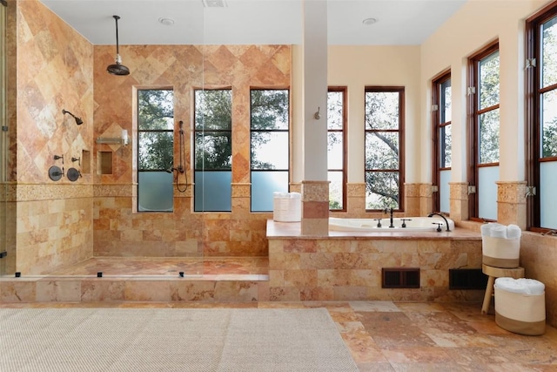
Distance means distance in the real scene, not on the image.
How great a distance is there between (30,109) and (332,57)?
371cm

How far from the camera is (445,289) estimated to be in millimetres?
3146

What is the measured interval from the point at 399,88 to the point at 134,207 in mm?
3979

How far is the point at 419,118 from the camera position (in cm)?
477

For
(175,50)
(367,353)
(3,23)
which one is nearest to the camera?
(367,353)

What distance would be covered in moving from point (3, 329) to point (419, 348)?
306cm

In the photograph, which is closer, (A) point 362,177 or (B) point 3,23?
(B) point 3,23

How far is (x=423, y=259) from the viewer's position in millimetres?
3148

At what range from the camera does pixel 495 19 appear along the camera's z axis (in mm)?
3236

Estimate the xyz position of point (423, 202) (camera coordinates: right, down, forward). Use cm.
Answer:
(203, 23, 467)

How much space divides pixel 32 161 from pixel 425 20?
4.73 meters

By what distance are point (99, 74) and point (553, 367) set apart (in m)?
5.11

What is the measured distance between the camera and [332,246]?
313 cm

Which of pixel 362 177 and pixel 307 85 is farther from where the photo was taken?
pixel 362 177

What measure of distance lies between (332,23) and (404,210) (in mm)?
2689

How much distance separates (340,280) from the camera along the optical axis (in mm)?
3145

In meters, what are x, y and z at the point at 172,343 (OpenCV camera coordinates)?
(-0.73, 1.09, 2.30)

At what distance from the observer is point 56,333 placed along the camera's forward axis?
8.05 ft

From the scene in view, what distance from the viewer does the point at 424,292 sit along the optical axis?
10.3ft

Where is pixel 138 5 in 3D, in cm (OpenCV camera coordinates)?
(-156, -201, 371)

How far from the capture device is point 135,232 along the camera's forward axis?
4137 mm

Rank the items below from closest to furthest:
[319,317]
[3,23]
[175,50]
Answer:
1. [319,317]
2. [3,23]
3. [175,50]

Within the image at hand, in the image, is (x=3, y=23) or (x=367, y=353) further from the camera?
(x=3, y=23)
